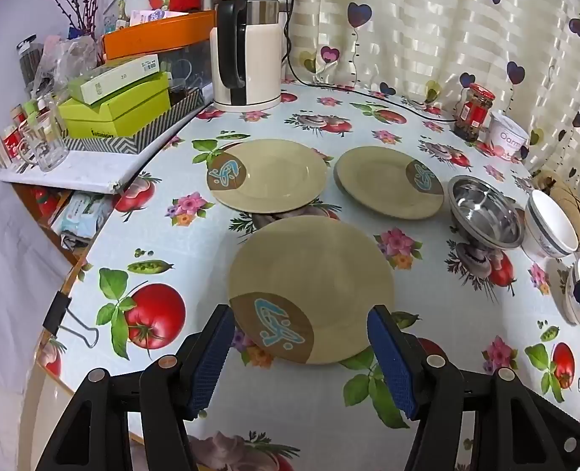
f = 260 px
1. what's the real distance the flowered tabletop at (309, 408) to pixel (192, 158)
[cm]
~35 centimeters
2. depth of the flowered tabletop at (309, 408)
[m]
~0.17 meters
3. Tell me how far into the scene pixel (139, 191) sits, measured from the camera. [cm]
~31 centimeters
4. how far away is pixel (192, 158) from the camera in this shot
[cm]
~36 centimeters
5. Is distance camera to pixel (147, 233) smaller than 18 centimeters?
no
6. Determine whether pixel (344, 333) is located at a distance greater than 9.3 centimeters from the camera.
yes
